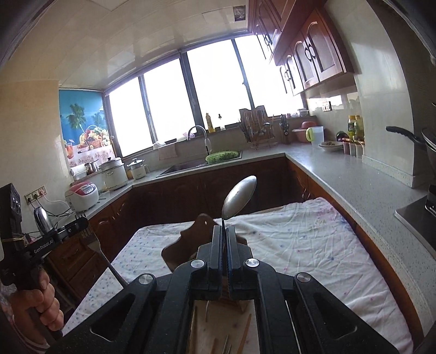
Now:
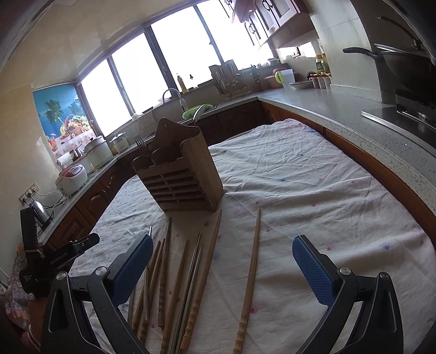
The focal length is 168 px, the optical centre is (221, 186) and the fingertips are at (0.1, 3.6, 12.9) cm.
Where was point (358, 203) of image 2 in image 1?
[370, 321]
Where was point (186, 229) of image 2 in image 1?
[214, 326]
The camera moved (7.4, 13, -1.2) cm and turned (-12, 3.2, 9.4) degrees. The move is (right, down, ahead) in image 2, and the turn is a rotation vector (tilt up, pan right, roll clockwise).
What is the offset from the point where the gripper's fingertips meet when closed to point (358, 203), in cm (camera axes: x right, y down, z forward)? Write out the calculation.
In image 1: (370, 321)
Lens distortion: too large to triangulate
Depth by eye ~ 18.6 cm
Right of the camera ~ 20.3 cm
Down from the camera ~ 2.5 cm
From the fingertips = (right, down, depth) - fingertips = (20.3, 2.5, 18.6) - (0.1, 3.6, 12.9) = (20.2, -1.1, 5.7) cm
Would the fingertips close on that exact spot? no
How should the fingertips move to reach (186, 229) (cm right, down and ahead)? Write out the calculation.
In image 1: (214, 326)
Lens distortion: too large to triangulate
Depth by eye ~ 29.9 cm
Right of the camera ~ -6.4 cm
Down from the camera ~ 8.0 cm
From the fingertips = (right, down, depth) - fingertips = (-6.4, 8.0, 29.9) - (0.1, 3.6, 12.9) = (-6.5, 4.4, 17.0) cm
Would the fingertips close on that exact spot? no
